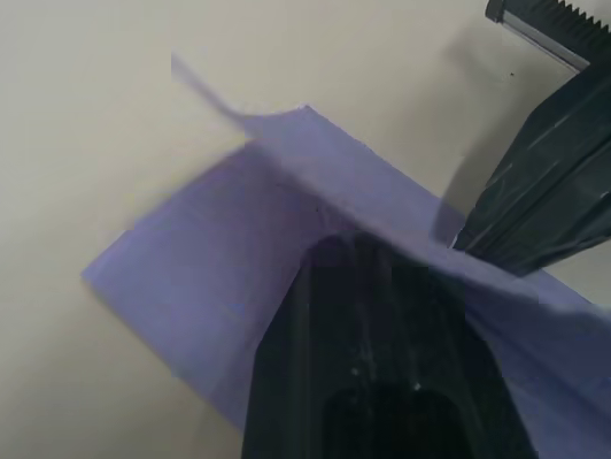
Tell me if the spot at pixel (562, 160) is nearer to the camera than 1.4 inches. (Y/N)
N.
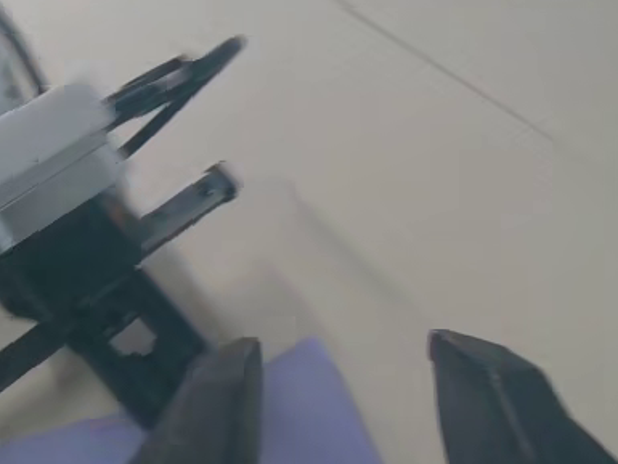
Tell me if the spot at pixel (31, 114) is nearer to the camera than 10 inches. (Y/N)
Y.
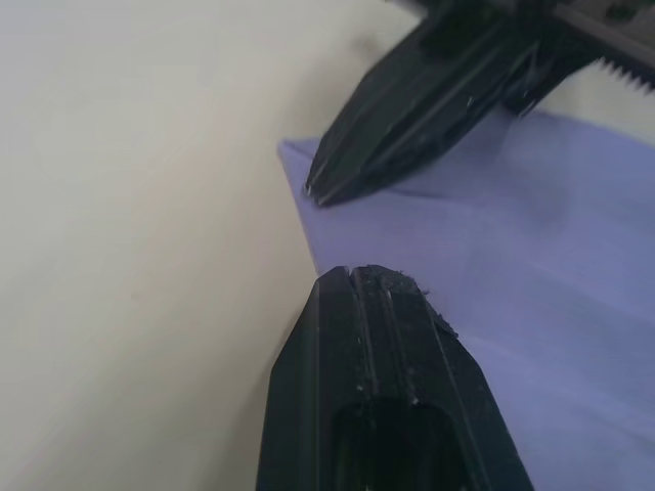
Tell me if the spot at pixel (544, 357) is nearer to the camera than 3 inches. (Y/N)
N.
